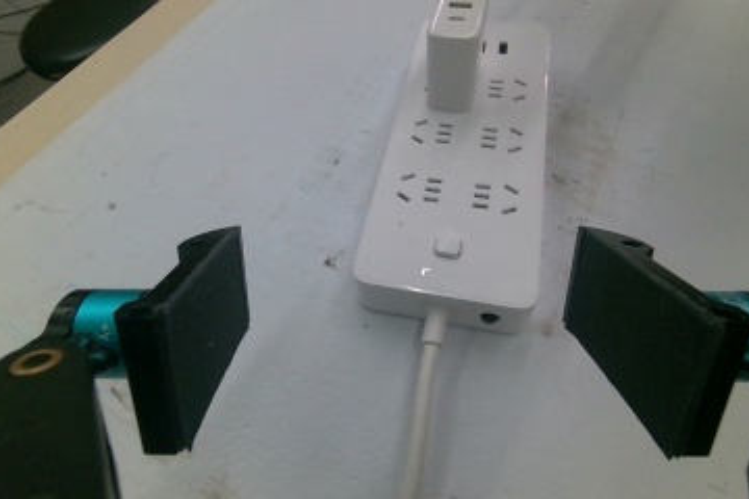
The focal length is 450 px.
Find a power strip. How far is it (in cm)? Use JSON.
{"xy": [450, 242], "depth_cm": 21.7}
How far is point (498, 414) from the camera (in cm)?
20.3
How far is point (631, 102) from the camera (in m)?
0.298
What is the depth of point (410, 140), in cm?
25.9
